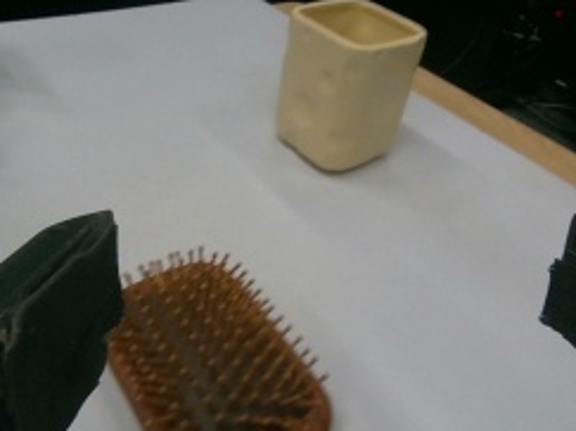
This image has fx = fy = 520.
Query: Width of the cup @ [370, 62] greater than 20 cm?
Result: No.
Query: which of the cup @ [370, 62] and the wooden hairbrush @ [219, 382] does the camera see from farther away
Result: The cup.
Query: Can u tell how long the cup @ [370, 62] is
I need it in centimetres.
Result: 14.1 cm.
